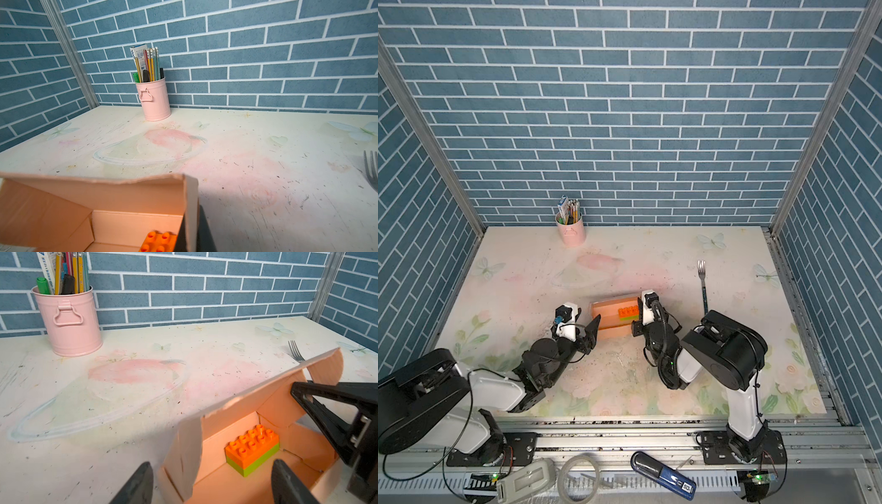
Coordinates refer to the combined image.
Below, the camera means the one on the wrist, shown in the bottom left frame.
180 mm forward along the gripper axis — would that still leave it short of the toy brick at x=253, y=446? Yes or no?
no

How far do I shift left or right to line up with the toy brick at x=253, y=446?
53 mm to the right

